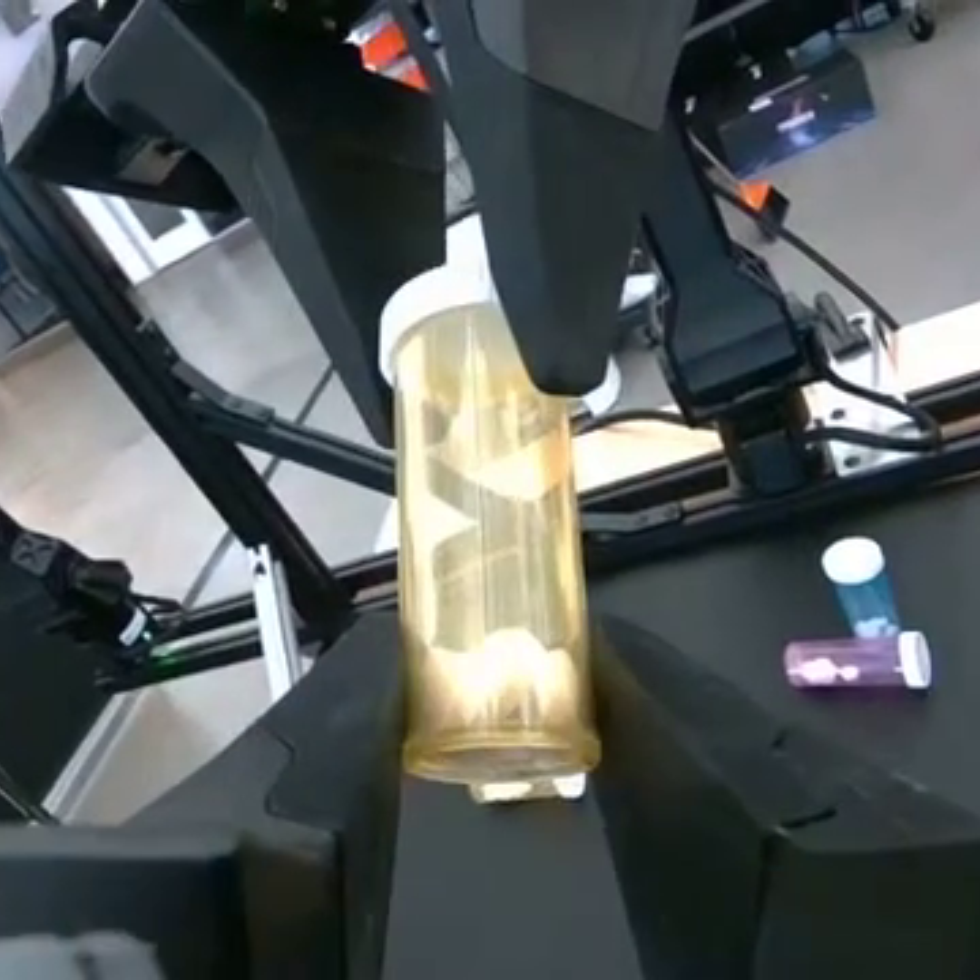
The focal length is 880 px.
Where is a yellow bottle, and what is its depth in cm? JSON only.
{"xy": [491, 570], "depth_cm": 10.0}
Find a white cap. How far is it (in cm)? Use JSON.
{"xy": [853, 562], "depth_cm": 42.8}
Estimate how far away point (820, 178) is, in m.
2.988
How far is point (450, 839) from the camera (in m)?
0.501
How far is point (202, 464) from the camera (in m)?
0.640
